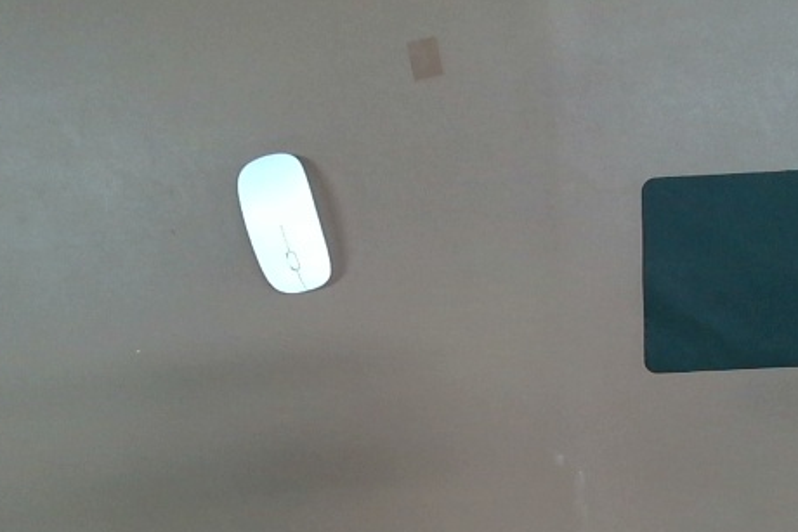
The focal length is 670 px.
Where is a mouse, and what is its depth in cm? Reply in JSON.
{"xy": [285, 222], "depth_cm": 54.4}
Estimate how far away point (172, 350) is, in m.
0.575
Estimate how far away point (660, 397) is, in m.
0.573
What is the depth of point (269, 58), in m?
0.526
